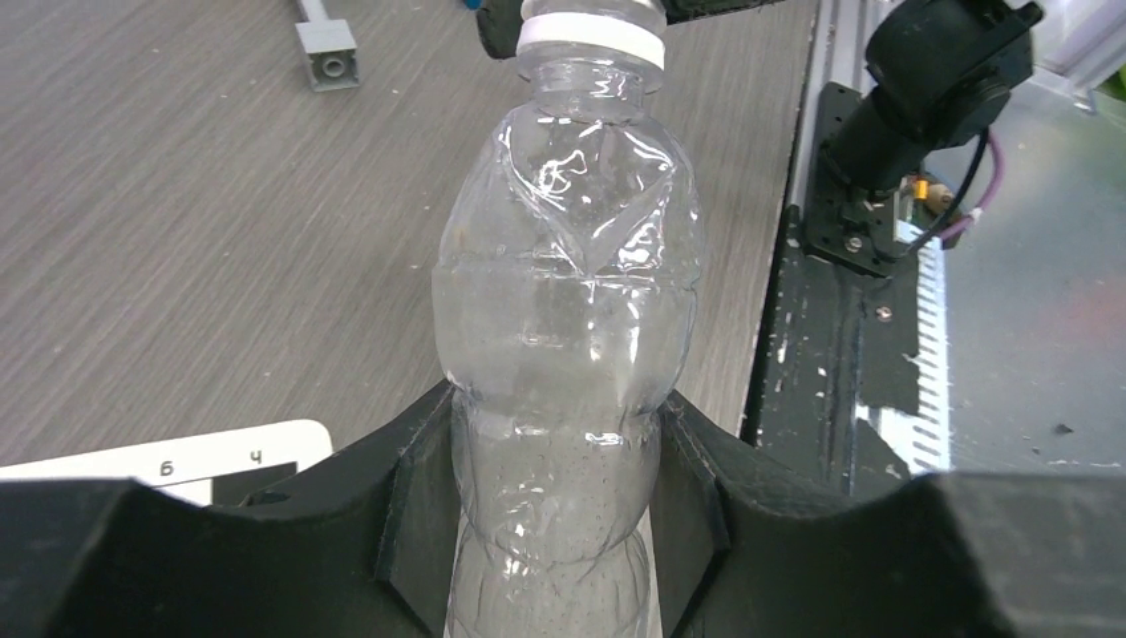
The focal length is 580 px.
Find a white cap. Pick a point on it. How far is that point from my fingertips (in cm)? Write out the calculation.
Where the fingertips would meet: pixel (550, 391), depth ≈ 14.9 cm
White cap: pixel (607, 32), depth ≈ 10.6 cm
Forward = object depth - fingertip depth = 10.6 - 14.9 = -4.3 cm
Right of the fingertips ≈ 1.1 cm
Down from the fingertips ≈ -7.2 cm
Distance = √(forward² + right² + down²) = √((-4.3)² + 1.1² + (-7.2)²) = 8.5 cm
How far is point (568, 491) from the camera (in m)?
0.105
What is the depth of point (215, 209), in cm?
33.0
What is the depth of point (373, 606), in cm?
7.2
